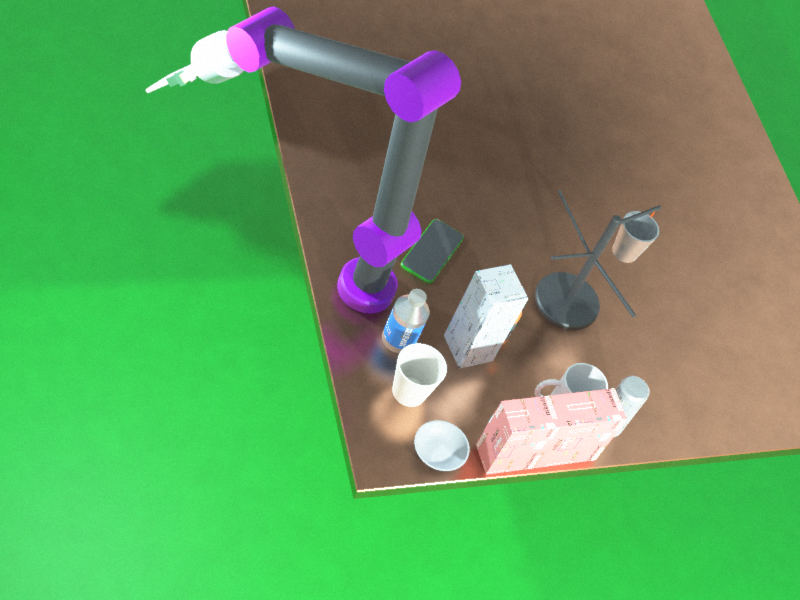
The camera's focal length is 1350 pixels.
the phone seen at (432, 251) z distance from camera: 2.54m
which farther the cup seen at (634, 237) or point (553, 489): Point (553, 489)
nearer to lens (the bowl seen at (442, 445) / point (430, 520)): The bowl seen at (442, 445)
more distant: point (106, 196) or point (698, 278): Point (106, 196)
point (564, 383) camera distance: 2.34m
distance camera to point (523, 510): 3.28m
